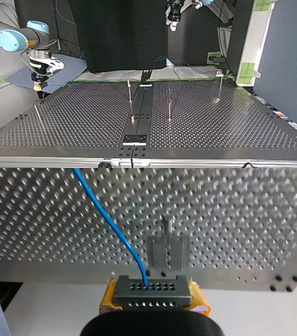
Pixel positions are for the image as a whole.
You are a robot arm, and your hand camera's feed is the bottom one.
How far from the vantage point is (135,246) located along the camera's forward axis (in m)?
0.36

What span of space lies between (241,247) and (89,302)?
0.64m

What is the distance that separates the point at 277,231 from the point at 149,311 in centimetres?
31.3

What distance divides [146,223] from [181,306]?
0.23 m

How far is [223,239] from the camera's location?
0.34m

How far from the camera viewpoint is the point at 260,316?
0.65 meters

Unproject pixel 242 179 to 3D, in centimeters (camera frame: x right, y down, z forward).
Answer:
(12.0, -10.1, 27.3)

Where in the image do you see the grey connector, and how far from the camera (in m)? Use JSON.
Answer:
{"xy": [152, 294], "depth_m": 0.112}

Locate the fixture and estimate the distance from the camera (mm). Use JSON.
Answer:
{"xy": [168, 252], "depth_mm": 216}

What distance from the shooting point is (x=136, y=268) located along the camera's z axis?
39.5cm

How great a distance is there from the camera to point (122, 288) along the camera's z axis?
0.12 m

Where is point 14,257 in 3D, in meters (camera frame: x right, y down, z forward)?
(-0.250, -0.001, 0.392)

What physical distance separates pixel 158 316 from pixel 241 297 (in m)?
0.69

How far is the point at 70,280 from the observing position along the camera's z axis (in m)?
0.43

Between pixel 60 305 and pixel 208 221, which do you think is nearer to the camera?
pixel 208 221

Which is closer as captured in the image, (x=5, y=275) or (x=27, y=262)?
(x=27, y=262)

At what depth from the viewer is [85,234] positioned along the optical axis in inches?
13.67

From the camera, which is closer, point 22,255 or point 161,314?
point 161,314

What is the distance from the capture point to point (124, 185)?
0.29 m
